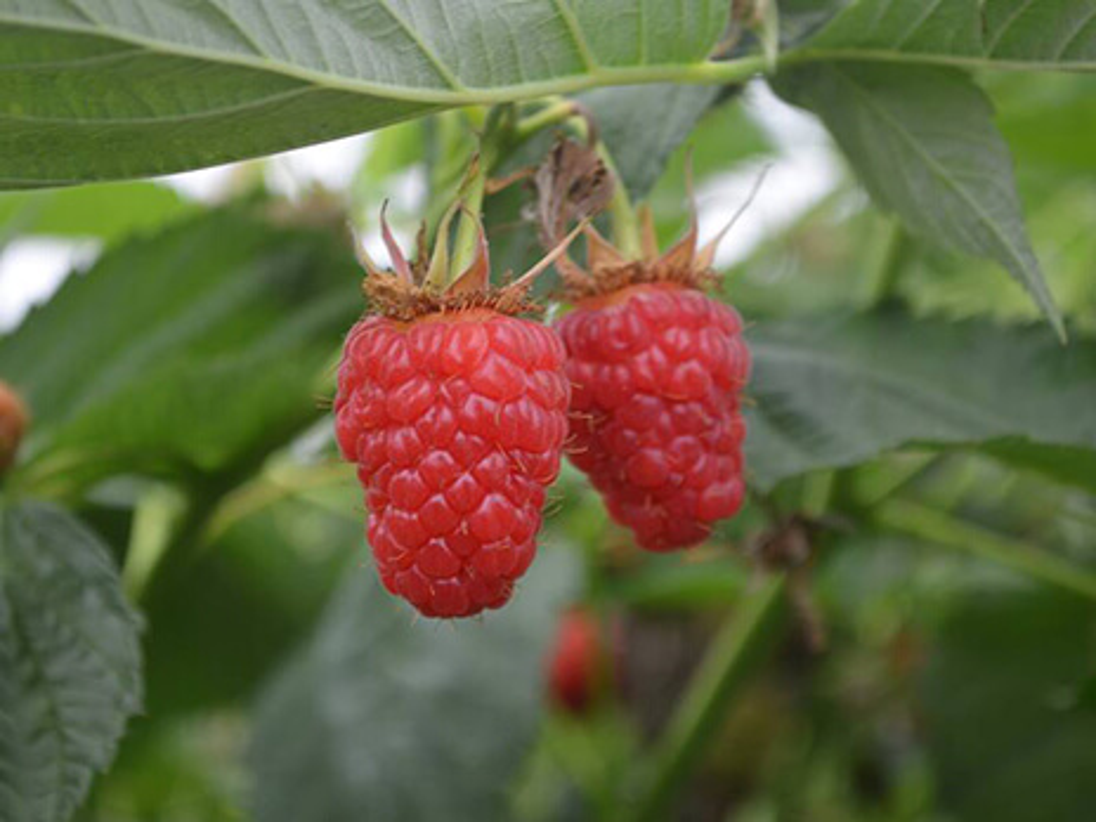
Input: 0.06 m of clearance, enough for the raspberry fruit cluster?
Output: Yes.
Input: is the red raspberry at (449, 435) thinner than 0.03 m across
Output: Yes.
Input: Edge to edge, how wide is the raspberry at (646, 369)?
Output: Around 0.017 m across.
